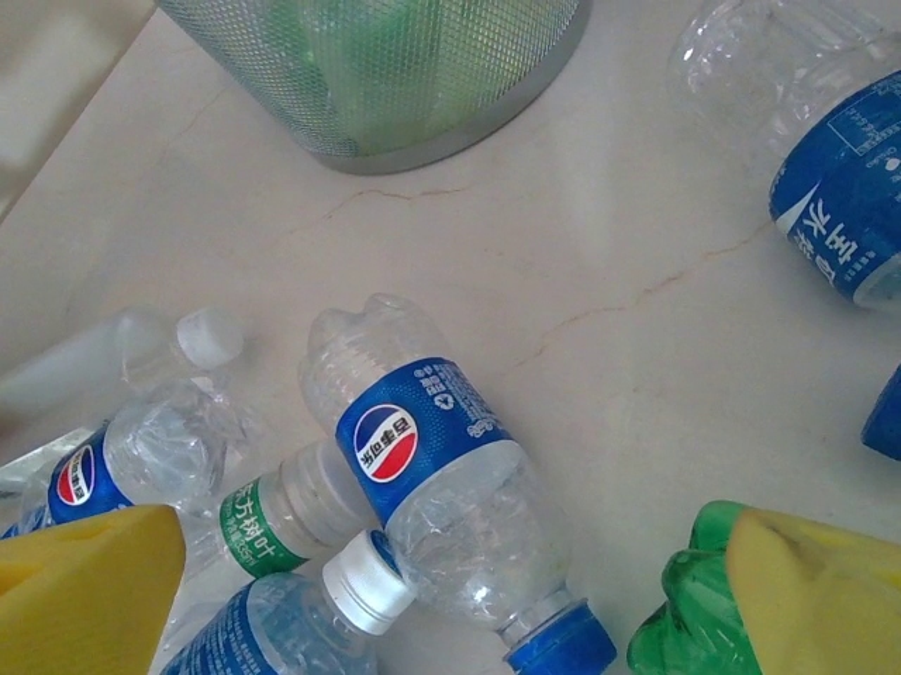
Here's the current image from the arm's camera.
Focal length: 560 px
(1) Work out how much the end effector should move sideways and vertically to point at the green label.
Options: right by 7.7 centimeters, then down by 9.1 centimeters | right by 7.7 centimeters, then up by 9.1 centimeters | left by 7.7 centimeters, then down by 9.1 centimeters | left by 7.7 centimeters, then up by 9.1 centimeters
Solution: left by 7.7 centimeters, then down by 9.1 centimeters
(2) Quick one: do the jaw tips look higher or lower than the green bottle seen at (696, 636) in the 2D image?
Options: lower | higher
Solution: higher
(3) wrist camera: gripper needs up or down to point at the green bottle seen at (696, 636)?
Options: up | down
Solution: down
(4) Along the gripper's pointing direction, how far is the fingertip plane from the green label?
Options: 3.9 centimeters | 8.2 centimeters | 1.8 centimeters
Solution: 8.2 centimeters
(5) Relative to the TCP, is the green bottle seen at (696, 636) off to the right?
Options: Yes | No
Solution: Yes
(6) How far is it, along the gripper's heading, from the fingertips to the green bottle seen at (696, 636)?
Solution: 2.0 centimeters.
